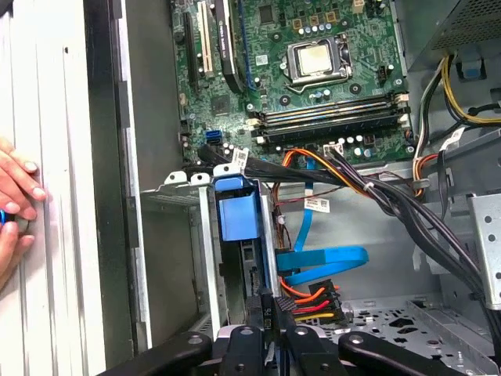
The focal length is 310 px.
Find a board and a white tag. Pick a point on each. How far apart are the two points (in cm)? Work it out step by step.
Board: at (214, 109), depth ≈ 35.1 cm
White tag: at (321, 205), depth ≈ 28.7 cm
Gap across the image ≈ 15.0 cm
Depth gap = 35.1 - 28.7 = 6.4 cm
Total distance = √(gap across the image² + depth gap²) = √(15.0² + 6.4²) = 16.3 cm
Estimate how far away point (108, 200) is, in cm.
19.0
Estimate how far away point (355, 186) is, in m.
0.27
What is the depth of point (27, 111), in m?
0.41
